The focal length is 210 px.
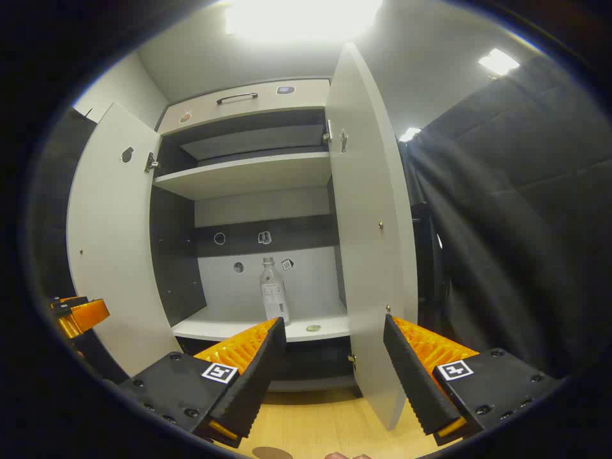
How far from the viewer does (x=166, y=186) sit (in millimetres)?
492

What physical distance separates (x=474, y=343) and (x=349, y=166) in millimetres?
1080

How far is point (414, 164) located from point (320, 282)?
1063mm

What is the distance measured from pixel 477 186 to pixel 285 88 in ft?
3.014

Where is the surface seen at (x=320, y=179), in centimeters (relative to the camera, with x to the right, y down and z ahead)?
(4.5, -19.1, 66.6)

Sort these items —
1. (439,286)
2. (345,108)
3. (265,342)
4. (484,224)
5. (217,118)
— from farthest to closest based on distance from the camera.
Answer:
(439,286), (484,224), (217,118), (345,108), (265,342)

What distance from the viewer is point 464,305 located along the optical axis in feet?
2.407

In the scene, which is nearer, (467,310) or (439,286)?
(467,310)

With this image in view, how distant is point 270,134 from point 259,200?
0.283 metres

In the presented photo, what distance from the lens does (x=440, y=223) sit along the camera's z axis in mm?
939

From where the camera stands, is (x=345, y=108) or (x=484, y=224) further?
(x=484, y=224)

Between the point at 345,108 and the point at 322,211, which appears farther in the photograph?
the point at 322,211

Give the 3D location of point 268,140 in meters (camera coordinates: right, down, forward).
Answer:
(-0.140, -0.348, 0.638)

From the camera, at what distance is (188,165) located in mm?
635

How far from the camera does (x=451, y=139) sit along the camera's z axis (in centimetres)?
80.6

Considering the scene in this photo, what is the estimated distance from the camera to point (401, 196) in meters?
0.163

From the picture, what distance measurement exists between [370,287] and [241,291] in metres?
0.628

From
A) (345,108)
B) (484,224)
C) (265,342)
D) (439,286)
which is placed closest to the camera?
(265,342)

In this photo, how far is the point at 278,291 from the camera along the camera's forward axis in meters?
0.522

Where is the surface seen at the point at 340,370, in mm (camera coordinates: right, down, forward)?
(100, 556, 538)

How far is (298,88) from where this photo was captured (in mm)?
444

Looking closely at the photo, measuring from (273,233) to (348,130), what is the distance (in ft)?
1.807

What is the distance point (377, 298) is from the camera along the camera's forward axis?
0.228 meters
